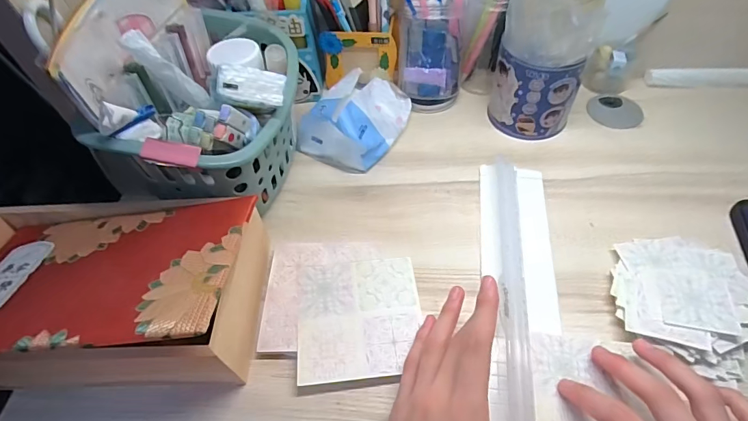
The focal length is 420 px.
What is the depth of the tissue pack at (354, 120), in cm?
46.5
